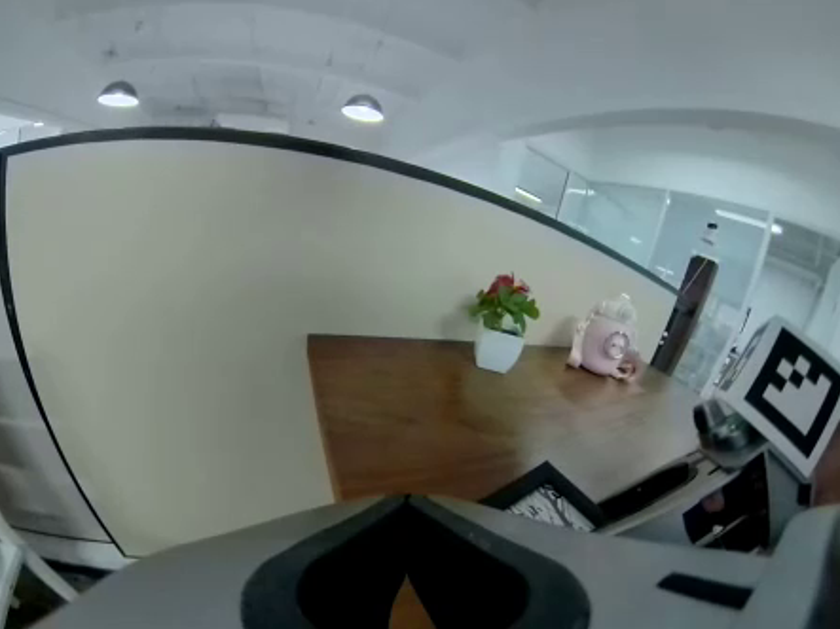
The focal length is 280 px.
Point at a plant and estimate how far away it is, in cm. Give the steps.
Position in the image: (509, 296)
Edges: (487, 290), (524, 323)
Size in pixels = √((524 − 487)² + (323 − 290)²) = 50 px
Physical size ≈ 7.7 cm
Distance = focal length × physical size / size in pixels = 280 × 7.7 / 50 = 43.1 cm
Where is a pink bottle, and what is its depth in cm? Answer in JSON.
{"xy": [605, 336], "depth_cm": 50.0}
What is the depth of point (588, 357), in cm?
53.3
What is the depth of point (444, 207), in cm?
41.0
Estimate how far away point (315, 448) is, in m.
0.523
